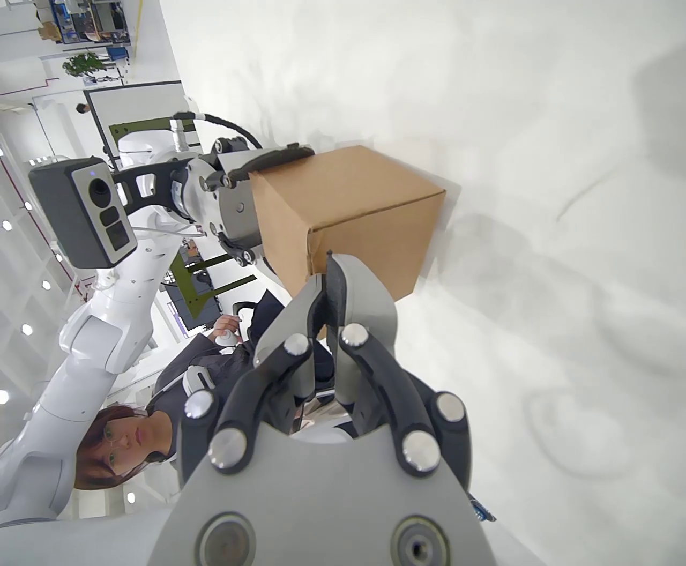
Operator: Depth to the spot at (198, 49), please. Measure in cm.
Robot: 35.3 centimeters.
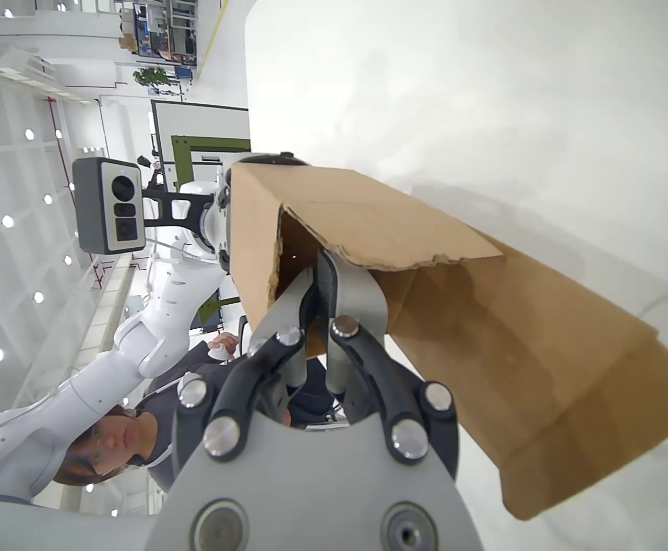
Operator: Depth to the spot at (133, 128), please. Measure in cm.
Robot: 517.7 centimeters.
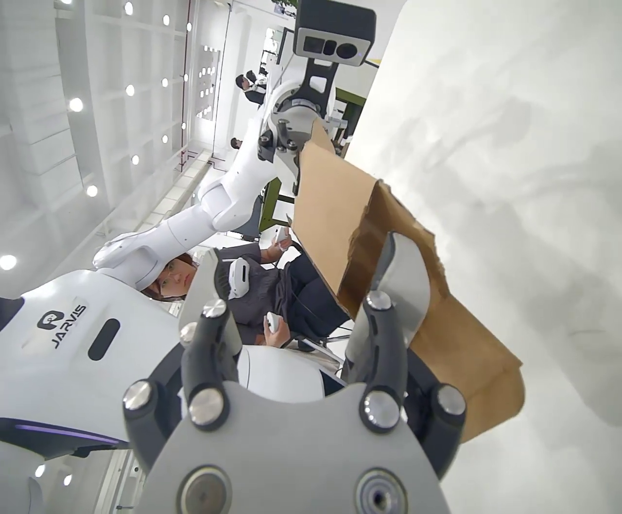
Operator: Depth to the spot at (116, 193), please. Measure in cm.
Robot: 458.3 centimeters.
